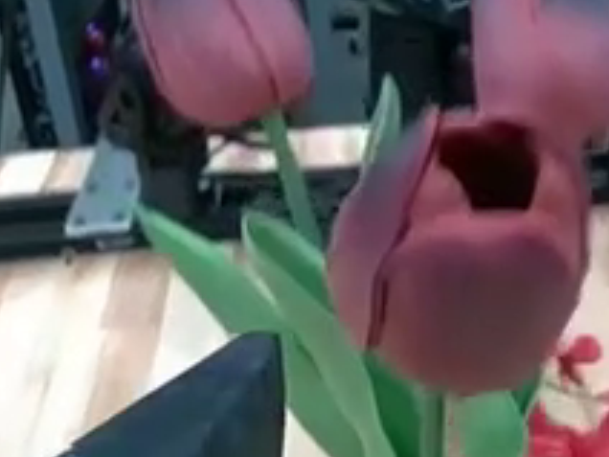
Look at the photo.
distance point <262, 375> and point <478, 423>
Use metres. 0.144
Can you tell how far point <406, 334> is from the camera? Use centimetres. 11.7
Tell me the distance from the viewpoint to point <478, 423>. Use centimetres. 22.7
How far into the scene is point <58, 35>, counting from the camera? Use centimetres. 202.7
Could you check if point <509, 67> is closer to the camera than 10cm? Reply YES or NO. NO.
